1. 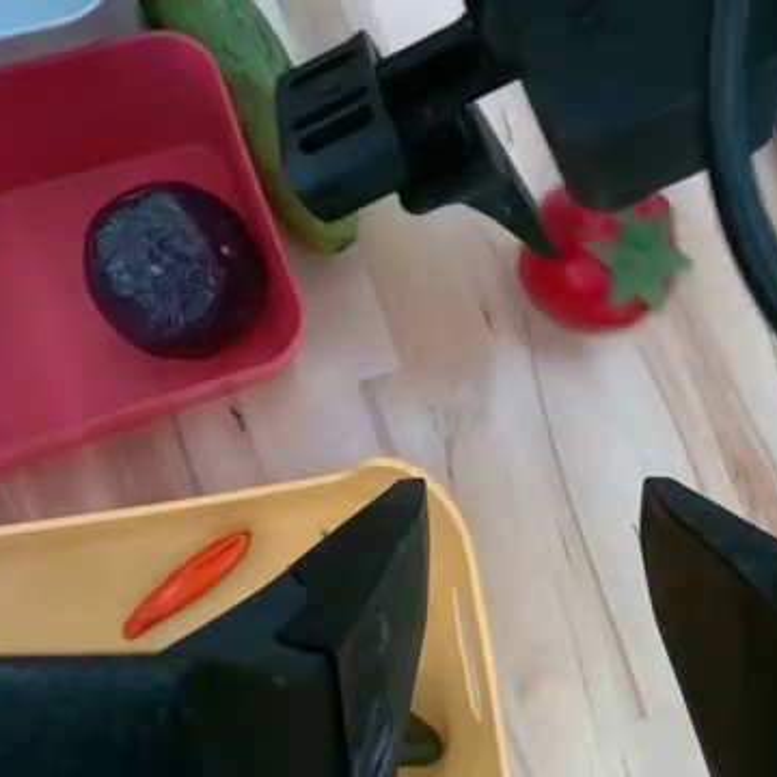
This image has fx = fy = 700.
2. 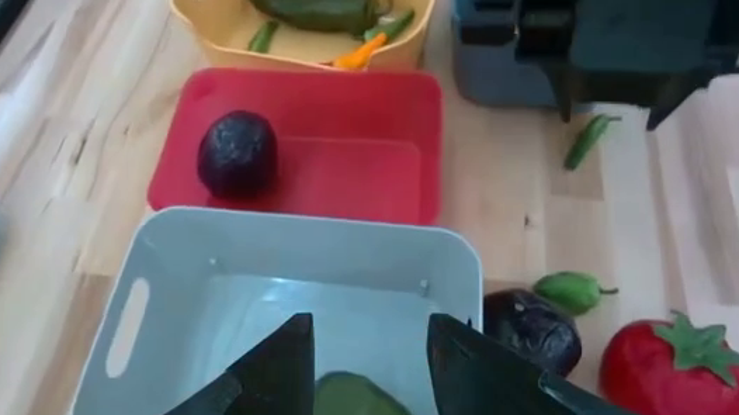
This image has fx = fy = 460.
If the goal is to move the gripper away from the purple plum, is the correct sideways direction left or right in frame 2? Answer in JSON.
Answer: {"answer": "right"}
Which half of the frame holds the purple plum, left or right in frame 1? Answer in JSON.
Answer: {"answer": "left"}
